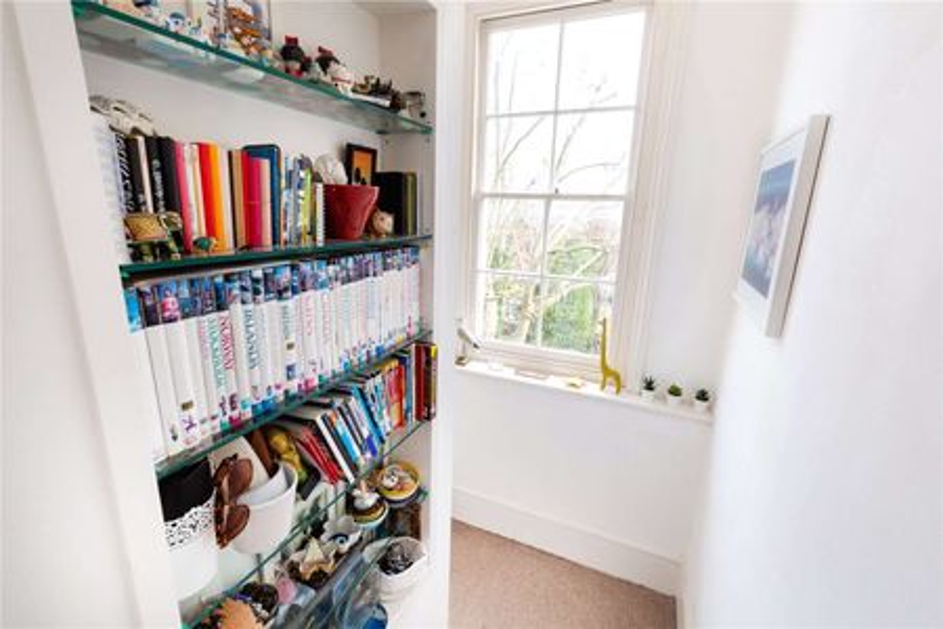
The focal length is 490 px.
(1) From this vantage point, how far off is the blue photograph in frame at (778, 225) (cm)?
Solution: 120.2 cm
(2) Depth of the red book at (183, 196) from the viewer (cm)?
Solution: 80.6 cm
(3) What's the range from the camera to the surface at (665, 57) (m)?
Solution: 1.744 m
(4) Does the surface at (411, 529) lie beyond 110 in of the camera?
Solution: no
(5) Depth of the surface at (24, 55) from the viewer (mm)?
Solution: 556 mm
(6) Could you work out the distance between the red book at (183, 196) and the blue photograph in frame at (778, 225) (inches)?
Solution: 50.5 in
